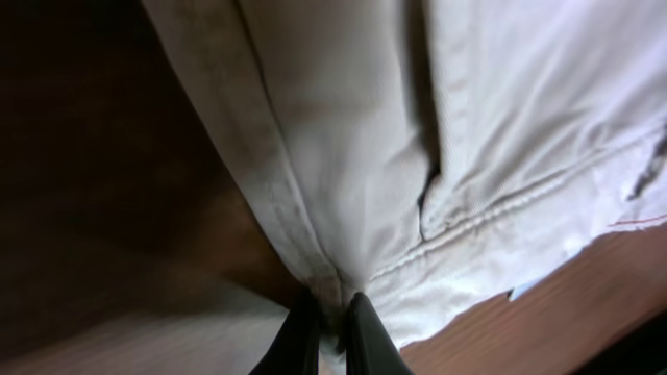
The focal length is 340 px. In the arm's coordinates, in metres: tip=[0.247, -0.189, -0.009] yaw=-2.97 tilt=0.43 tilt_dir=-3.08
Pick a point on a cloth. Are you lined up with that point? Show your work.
Cloth: pixel (436, 128)
Spot straight below the gripper: (325, 296)
Error right in the image ≈ 0.033 m
Error up in the image ≈ 0.047 m
Image right, in the arm's axes = (cos(yaw), sin(yaw)) = (cos(-2.97), sin(-2.97)) = (-0.985, -0.171)
Image up, in the arm's axes = (-sin(yaw), cos(yaw)) = (0.171, -0.985)
Move = error right × image right + error up × image up = 0.033 × (-0.985, -0.171) + 0.047 × (0.171, -0.985) = (-0.024, -0.052) m
Target = tip + move = (0.247, -0.189) + (-0.024, -0.052) = (0.223, -0.241) m
Length of the move = √((-0.024)² + (-0.052)²) = 0.057 m
Lined up (within 0.02 m)? 0.057 ≥ 0.02, so no
